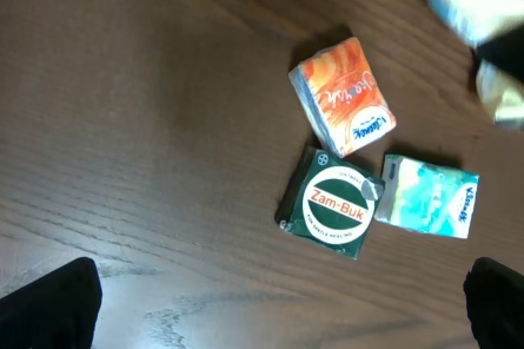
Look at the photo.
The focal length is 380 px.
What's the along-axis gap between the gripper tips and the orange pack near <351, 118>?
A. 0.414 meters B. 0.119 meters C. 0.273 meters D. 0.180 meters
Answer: D
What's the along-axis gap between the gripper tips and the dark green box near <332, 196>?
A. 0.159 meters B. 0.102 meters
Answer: A
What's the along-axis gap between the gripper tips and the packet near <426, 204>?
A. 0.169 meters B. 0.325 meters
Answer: A
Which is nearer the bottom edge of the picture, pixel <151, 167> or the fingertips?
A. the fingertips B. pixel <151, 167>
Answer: A
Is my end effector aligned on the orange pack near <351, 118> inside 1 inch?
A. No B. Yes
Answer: A
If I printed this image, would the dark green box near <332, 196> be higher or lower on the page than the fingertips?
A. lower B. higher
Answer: B
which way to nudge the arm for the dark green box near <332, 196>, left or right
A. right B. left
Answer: A
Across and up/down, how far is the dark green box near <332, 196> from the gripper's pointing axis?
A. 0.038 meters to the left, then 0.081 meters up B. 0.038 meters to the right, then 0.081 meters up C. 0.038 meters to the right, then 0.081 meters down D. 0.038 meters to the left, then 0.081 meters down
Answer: C
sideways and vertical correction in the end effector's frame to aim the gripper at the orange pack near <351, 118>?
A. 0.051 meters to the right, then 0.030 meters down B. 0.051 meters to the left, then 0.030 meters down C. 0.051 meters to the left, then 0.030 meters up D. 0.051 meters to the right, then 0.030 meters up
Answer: A
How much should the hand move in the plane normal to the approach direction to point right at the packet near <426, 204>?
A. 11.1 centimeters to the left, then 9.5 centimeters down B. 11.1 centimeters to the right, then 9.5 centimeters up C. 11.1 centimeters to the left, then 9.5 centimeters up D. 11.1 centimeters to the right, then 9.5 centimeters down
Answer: D
